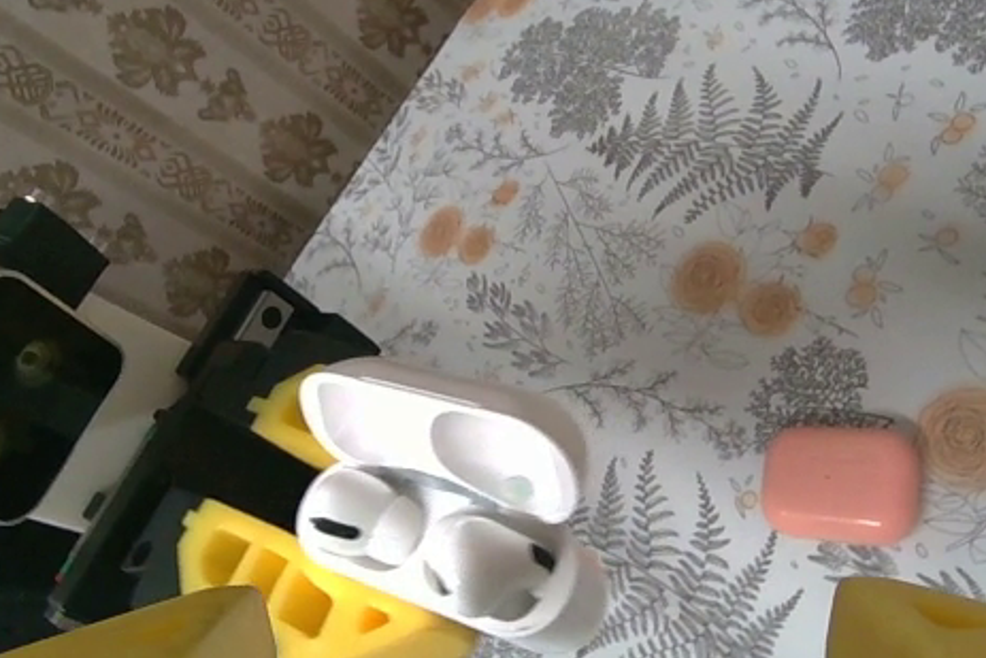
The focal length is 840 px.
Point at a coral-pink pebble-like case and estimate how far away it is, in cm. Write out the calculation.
Position in the image: (835, 484)
Endpoints: (763, 486), (918, 486)
Size in pixels = 918 − 763 = 155 px
Real size ≈ 5.8 cm
Depth = focal length × real size ÷ size in pixels = 840 × 5.8 ÷ 155 = 31.4 cm
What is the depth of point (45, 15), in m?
0.576
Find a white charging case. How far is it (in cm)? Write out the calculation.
Position in the image: (433, 431)
Endpoints: (428, 608), (480, 381)
Size in pixels = √((480 − 428)² + (608 − 381)²) = 233 px
Real size ≈ 4.2 cm
Depth = focal length × real size ÷ size in pixels = 840 × 4.2 ÷ 233 = 15.1 cm
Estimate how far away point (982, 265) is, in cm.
33.9
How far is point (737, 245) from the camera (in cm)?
41.7
